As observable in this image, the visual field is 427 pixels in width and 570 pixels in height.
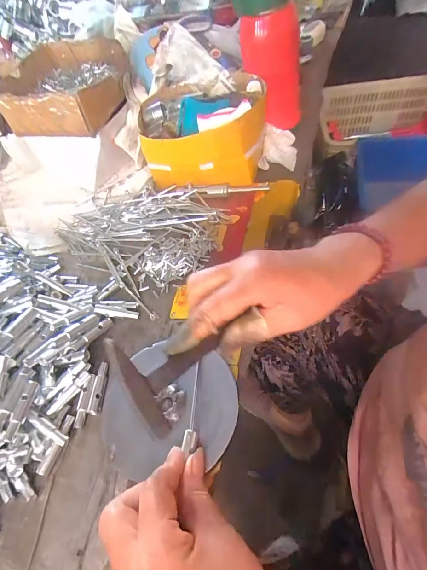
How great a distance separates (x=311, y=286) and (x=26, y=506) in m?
0.306

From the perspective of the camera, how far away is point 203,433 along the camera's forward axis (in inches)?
10.61

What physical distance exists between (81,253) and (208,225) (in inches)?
7.33

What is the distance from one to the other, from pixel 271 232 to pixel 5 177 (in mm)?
544

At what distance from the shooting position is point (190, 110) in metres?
0.433

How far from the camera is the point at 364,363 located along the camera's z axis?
0.465 meters

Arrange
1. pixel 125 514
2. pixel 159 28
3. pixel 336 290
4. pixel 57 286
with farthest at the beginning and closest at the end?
1. pixel 159 28
2. pixel 57 286
3. pixel 336 290
4. pixel 125 514

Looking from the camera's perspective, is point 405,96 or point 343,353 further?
point 405,96

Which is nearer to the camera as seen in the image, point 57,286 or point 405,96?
point 57,286

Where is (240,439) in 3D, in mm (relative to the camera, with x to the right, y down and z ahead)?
(69, 391, 788)

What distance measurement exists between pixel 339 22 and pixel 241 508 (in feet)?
3.715

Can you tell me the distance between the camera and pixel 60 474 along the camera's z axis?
0.279 m

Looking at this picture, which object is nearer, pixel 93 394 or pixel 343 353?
pixel 93 394

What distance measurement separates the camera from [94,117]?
44.3 cm

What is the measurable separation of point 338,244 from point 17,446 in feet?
1.100

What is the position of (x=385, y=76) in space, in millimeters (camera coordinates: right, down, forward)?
(652, -788, 1181)

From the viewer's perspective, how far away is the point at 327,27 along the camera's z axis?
69.1cm

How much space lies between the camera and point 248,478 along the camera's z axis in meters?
0.745

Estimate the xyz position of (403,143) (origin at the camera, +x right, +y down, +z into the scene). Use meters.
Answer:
(0.543, -0.402, 0.890)

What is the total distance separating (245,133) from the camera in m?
0.399

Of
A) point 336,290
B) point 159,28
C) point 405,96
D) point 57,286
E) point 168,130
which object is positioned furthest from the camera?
point 405,96

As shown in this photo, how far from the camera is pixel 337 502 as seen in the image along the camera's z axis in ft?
2.221

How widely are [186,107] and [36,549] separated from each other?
1.647 ft
